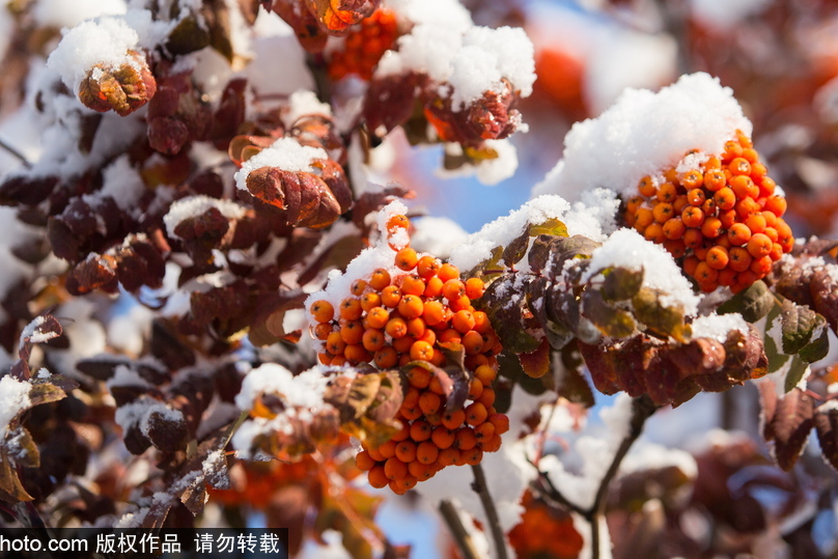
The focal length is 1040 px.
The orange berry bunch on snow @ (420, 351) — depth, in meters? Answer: About 0.35 meters.
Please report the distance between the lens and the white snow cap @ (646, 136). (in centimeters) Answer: About 42 centimeters.
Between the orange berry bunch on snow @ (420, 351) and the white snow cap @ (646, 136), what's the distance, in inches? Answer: About 5 inches.
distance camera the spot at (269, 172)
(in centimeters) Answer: About 38 centimeters.
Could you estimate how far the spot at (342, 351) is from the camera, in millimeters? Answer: About 364 millimeters.
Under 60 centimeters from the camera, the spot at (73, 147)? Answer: Yes.
